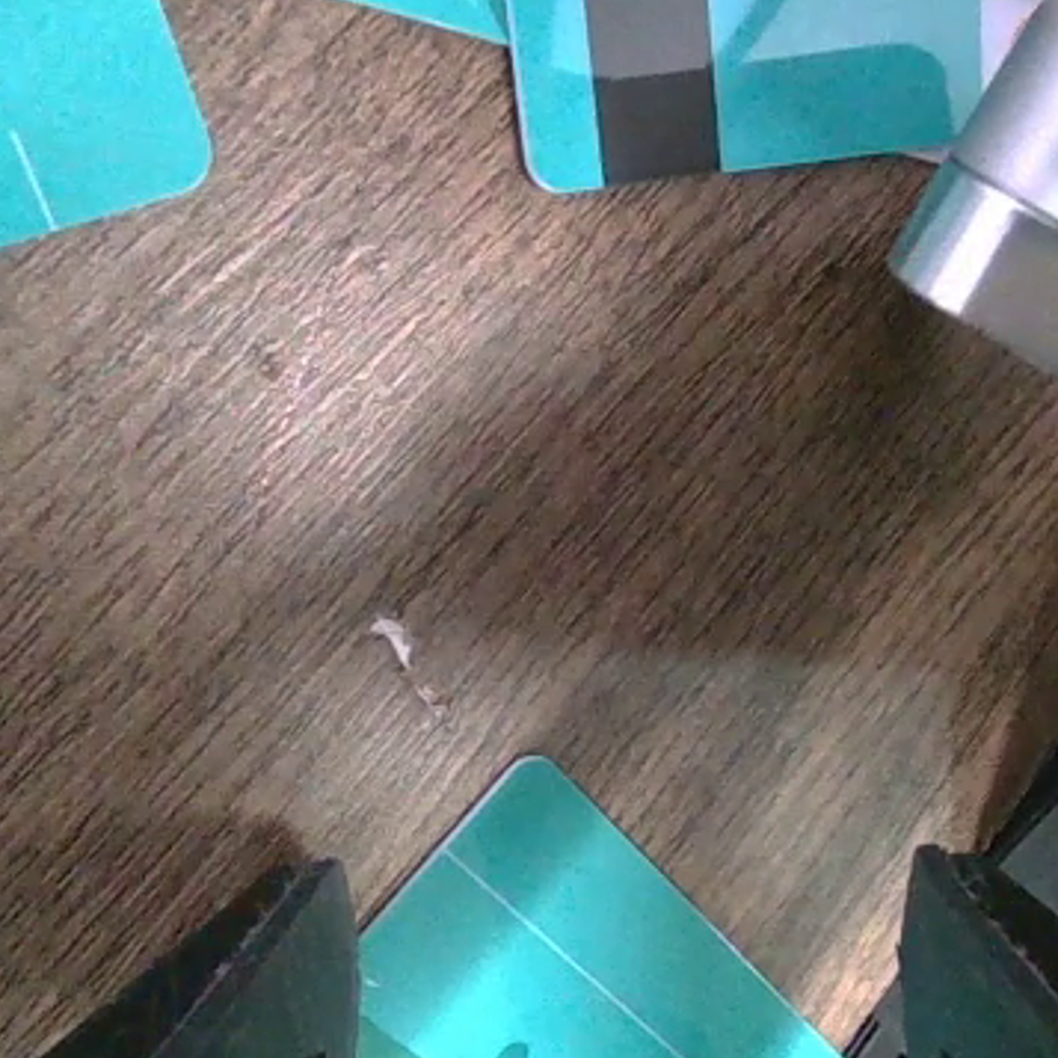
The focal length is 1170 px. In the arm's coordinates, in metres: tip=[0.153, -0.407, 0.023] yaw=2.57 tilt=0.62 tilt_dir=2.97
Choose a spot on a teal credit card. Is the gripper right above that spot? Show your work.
Teal credit card: pixel (573, 1044)
Spot straight below the gripper: (534, 848)
Error right in the picture ~ 0.004 m
Error up in the picture ~ -0.023 m
Picture right, in the arm's axes = (cos(yaw), sin(yaw)) = (cos(2.57), sin(2.57)) = (-0.841, 0.541)
Picture up, in the arm's axes = (-sin(yaw), cos(yaw)) = (-0.541, -0.841)
Move = error right * picture right + error up * picture up = 0.004 * (-0.841, 0.541) + (-0.023) * (-0.541, -0.841) = (0.009, 0.022) m
Goal = tip + move = (0.153, -0.407) + (0.009, 0.022) = (0.162, -0.385) m
Length of the move = sqrt(0.009**2 + 0.022**2) = 0.024 m
Lined up (within 0.02 m)? 0.024 >= 0.02, so no
